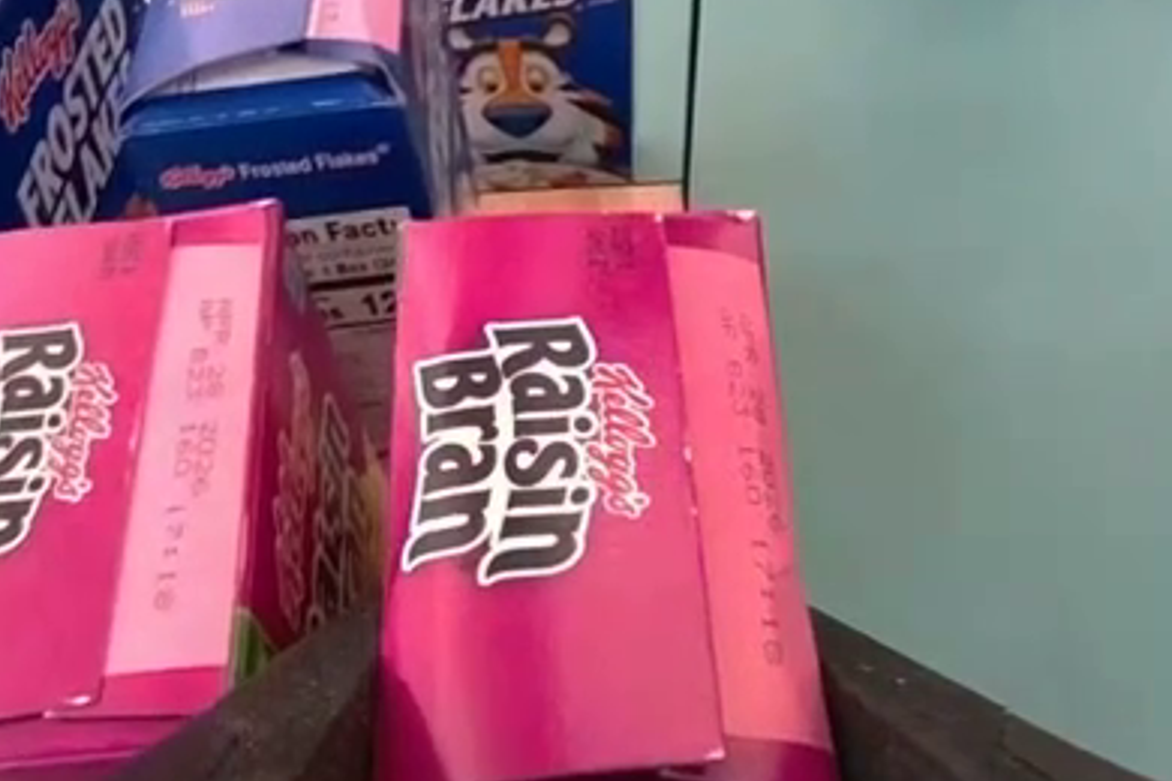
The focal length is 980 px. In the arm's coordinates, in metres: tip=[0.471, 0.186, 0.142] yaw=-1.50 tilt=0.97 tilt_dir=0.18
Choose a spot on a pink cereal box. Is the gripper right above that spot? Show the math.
Pink cereal box: pixel (587, 557)
Going straight down, the gripper lands at: (579, 631)
Error right in the picture ≈ 0.002 m
Error up in the picture ≈ -0.007 m (measured parallel to the ground, though from here the point appears above the landing spot)
Picture right, in the arm's axes = (cos(yaw), sin(yaw)) = (cos(-1.50), sin(-1.50)) = (0.071, -0.997)
Picture up, in the arm's axes = (-sin(yaw), cos(yaw)) = (0.997, 0.071)
Move = error right × picture right + error up × picture up = 0.002 × (0.071, -0.997) + (-0.007) × (0.997, 0.071) = (-0.007, -0.002) m
New position = tip + move = (0.471, 0.186) + (-0.007, -0.002) = (0.464, 0.184) m
Distance to move = √((-0.007)² + (-0.002)²) = 0.007 m
Lined up (within 0.02 m)? 0.007 < 0.02, so yes
